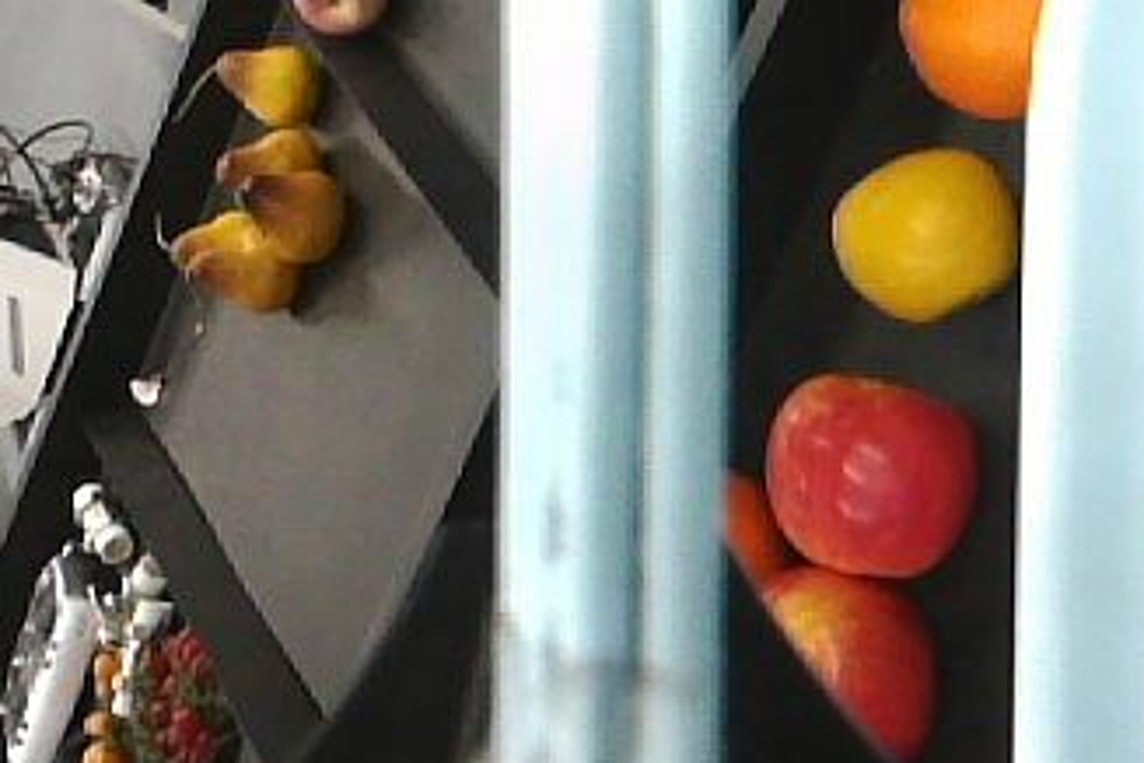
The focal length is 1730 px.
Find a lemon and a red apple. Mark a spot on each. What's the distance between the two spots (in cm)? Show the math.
Lemon: at (932, 222), depth ≈ 77.0 cm
Red apple: at (869, 460), depth ≈ 75.2 cm
Gap in the image plane ≈ 10.8 cm
Depth gap = 77.0 - 75.2 = 1.8 cm
Distance = √(gap in the image plane² + depth gap²) = √(10.8² + 1.8²) = 10.9 cm
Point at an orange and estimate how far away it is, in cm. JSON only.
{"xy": [970, 12], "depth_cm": 75.8}
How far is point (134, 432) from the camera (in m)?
1.66
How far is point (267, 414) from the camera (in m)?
1.46
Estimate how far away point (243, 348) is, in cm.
153.9
